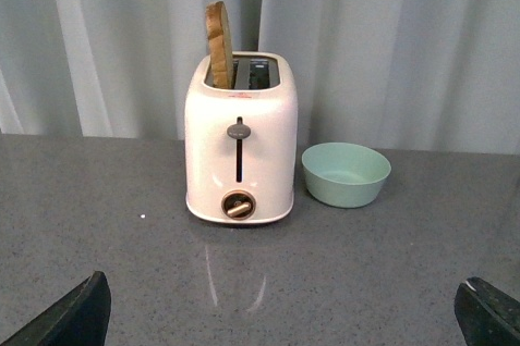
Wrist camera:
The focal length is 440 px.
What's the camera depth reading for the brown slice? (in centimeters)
approx. 48.5 cm

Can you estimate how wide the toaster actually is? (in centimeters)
approx. 12.3 cm

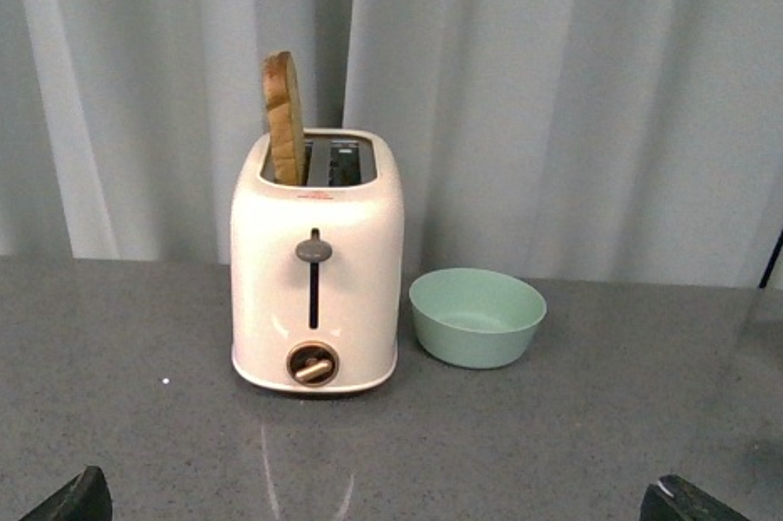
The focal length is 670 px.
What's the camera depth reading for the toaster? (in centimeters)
approx. 44.2 cm

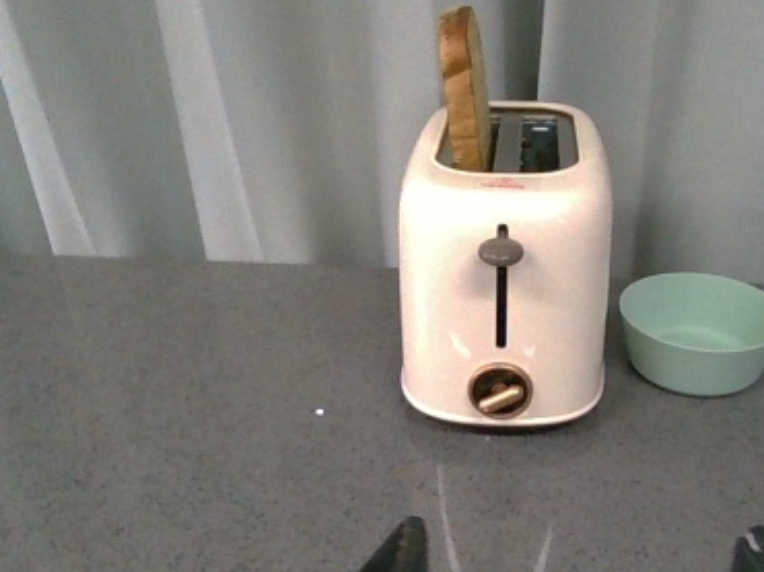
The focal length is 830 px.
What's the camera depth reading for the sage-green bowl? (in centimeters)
approx. 65.4 cm

